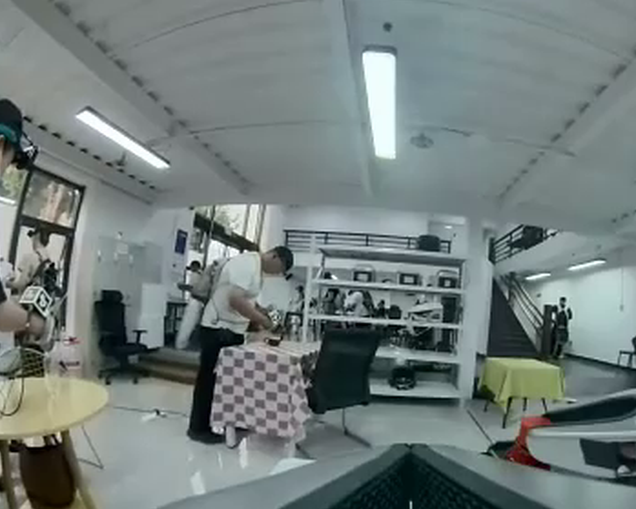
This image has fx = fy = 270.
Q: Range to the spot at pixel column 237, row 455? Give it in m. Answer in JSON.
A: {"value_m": 1.782}
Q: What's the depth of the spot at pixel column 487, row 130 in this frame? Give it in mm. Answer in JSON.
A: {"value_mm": 2272}
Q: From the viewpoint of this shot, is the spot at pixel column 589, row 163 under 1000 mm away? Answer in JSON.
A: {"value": false}
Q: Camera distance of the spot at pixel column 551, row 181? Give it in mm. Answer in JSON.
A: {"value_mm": 2612}
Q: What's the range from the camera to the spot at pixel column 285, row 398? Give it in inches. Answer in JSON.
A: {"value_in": 70.6}
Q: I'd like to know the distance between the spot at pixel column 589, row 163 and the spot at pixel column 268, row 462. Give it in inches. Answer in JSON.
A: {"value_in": 163.0}
